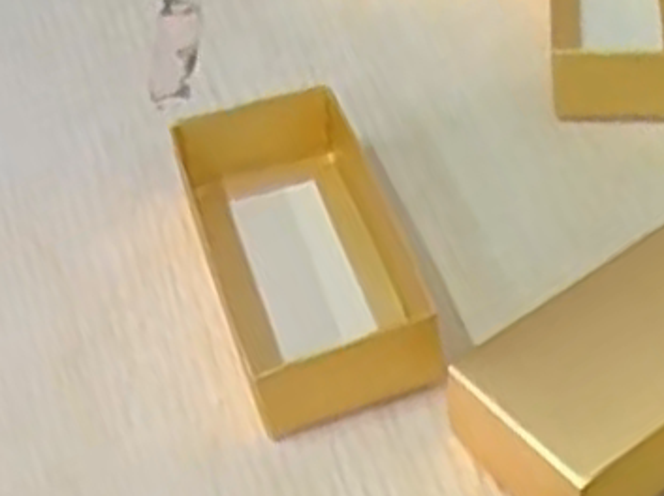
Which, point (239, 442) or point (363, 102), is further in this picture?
point (363, 102)

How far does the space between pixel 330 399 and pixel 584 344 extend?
75 mm

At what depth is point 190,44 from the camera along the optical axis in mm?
497

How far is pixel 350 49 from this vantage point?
485 mm

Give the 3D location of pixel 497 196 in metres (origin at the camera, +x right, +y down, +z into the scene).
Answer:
(0.058, -0.018, 0.426)

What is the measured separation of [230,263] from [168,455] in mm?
81

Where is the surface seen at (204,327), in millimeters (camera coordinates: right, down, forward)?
(-40, 25, 391)

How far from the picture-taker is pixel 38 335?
39.6cm

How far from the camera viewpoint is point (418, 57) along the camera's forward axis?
0.476 metres

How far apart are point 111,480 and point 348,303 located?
0.100 m

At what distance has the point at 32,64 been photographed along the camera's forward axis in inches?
19.40

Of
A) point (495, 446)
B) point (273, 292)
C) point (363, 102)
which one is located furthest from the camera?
point (363, 102)

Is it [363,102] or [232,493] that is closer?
[232,493]

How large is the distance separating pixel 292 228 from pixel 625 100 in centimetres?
12.9

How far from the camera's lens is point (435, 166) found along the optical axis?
436 millimetres

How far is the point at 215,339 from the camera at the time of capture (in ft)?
1.268

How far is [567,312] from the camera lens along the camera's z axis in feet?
1.120

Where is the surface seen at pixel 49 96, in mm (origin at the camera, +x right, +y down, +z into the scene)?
(-108, -58, 478)

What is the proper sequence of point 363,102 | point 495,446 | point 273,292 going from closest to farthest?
point 495,446 < point 273,292 < point 363,102

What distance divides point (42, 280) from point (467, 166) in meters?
0.151

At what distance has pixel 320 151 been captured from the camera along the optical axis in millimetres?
433

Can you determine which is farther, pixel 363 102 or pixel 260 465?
pixel 363 102
